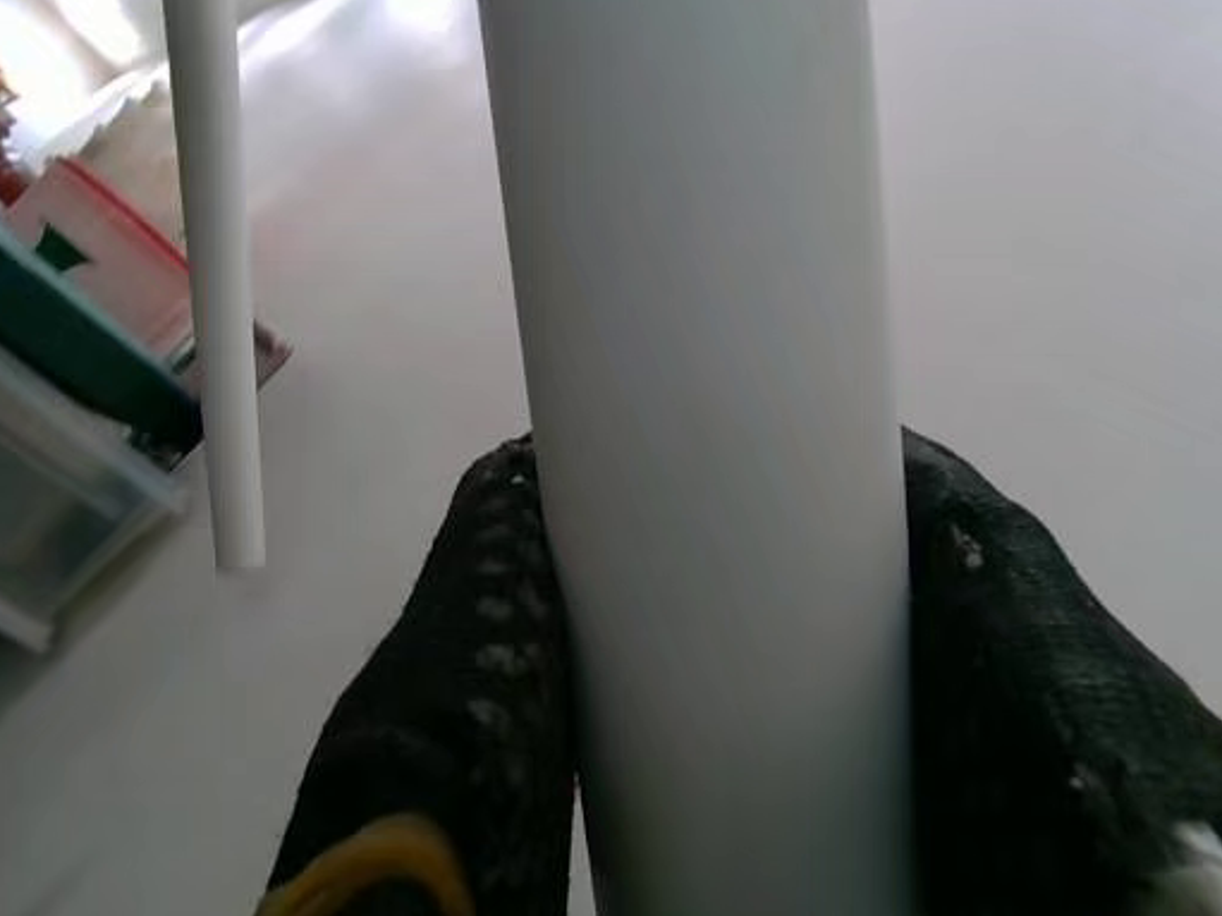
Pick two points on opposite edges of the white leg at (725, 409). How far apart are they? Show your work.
Real size ~ 2.6 cm
Edge pixels: (536, 423), (891, 398)
Apparent size = sqrt((891 - 536)**2 + (423 - 398)**2) = 356 px
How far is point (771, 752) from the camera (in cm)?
6.7
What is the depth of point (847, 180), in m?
0.066
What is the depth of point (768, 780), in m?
0.068
